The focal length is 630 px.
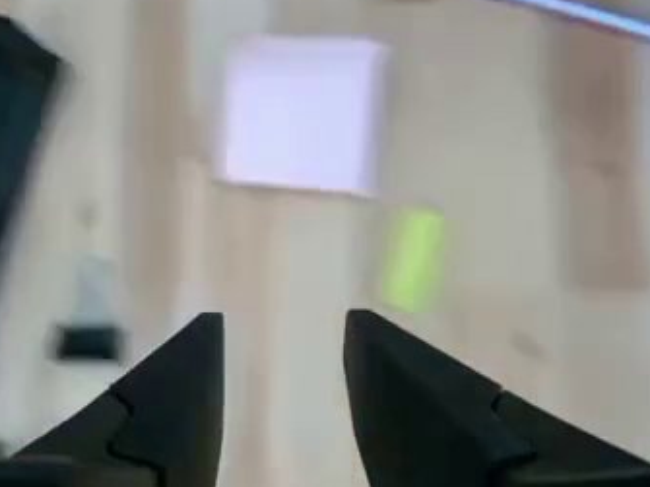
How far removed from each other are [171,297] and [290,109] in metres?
0.113

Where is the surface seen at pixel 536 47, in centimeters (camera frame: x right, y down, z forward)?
(10.2, -9.6, 32.3)

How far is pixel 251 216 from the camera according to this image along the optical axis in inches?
12.58

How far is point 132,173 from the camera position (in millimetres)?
326

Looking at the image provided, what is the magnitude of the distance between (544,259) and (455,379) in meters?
0.244

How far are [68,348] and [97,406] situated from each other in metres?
0.262

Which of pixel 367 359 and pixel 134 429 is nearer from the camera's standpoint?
pixel 134 429

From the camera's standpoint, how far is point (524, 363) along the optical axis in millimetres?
304

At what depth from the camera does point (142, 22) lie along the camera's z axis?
337 mm

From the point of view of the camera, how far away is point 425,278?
0.309 metres

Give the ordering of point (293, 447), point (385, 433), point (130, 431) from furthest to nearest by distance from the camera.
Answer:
point (293, 447) > point (385, 433) > point (130, 431)

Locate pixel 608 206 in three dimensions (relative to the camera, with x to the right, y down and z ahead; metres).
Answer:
(0.129, -0.017, 0.311)

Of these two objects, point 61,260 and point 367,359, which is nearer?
point 367,359

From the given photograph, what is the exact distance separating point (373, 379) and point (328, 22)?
274 mm

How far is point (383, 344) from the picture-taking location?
9.2 centimetres

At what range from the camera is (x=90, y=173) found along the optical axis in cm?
32.7

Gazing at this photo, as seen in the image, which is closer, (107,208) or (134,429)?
(134,429)

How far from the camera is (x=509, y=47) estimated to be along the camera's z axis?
1.062 feet

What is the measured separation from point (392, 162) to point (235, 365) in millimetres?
128

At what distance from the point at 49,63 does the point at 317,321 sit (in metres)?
0.200

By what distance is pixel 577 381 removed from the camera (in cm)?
30.2

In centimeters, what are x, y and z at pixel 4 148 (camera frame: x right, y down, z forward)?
(-17.7, -5.3, 32.6)

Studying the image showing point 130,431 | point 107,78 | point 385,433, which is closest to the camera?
point 130,431
